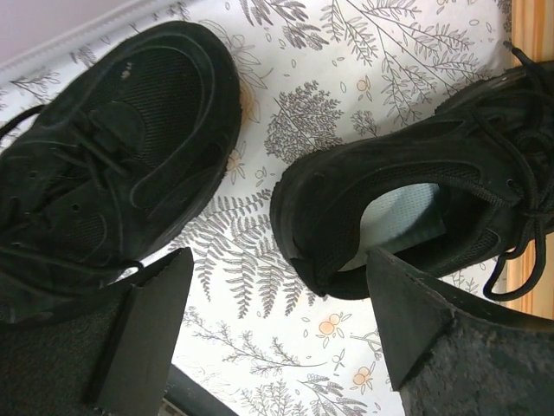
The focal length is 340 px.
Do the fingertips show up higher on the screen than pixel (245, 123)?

no

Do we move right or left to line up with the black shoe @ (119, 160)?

left

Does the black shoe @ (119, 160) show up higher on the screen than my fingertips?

yes

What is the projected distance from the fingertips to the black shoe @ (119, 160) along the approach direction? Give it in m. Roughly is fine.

0.05 metres

